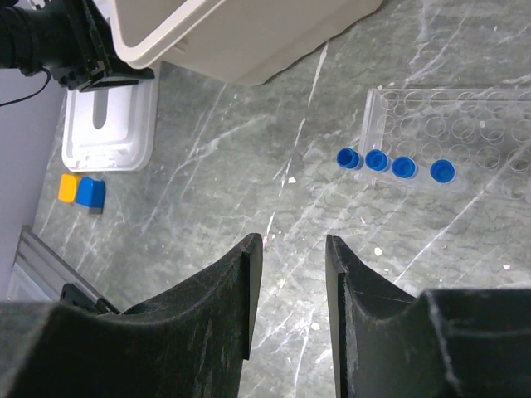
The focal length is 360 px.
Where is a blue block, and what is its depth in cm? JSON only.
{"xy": [82, 191], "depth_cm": 52.8}
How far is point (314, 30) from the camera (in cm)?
32.0
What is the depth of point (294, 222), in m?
0.357
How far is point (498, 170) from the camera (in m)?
0.267
